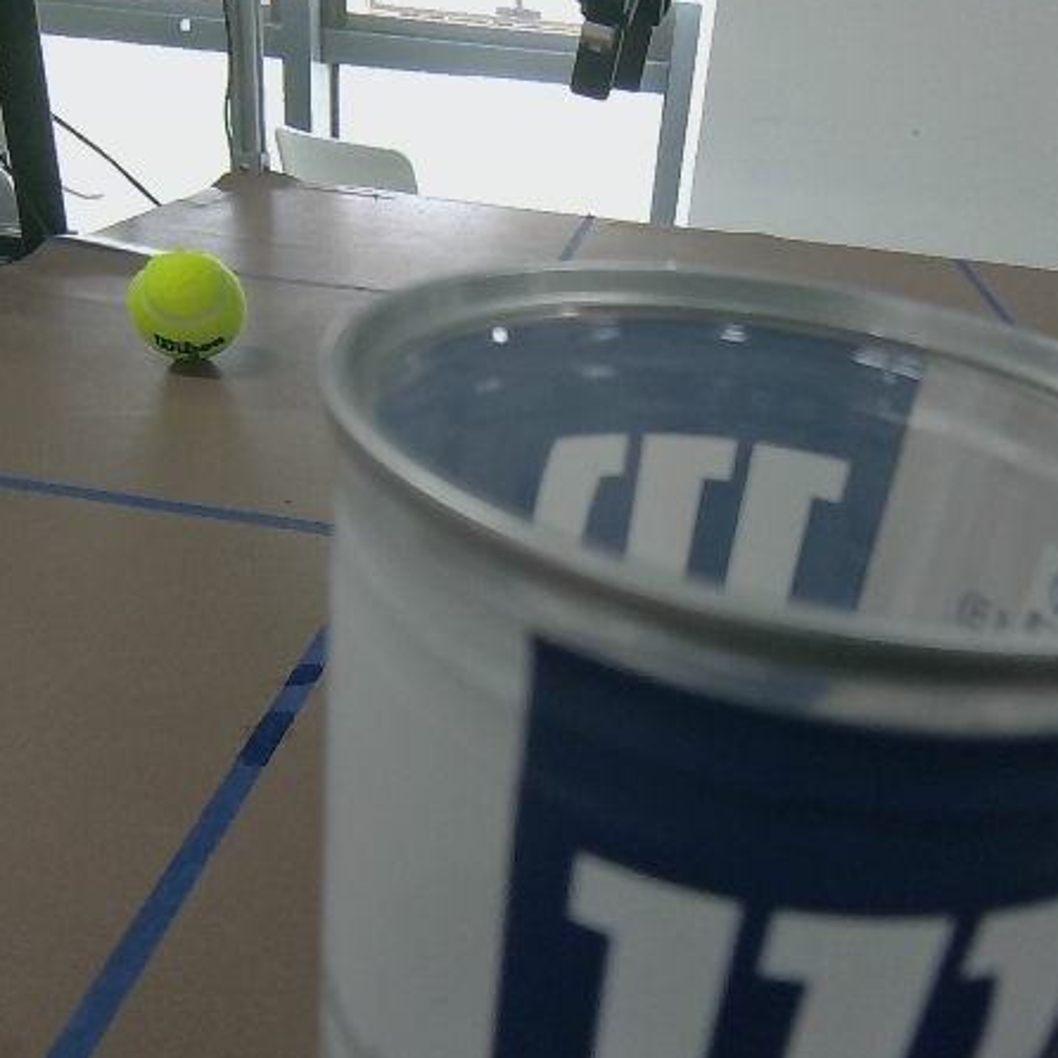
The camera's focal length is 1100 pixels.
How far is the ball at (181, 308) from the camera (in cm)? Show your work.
Physical size ~ 6.5 cm
Edge pixels: (148, 342), (223, 267)
Size in pixels = sqrt((223 - 148)**2 + (342 - 267)**2) = 106 px
Depth = focal length * physical size / size in pixels = 1100 * 6.5 / 106 = 67.5 cm
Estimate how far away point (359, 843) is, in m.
0.153
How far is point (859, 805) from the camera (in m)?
0.122
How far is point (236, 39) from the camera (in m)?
1.134
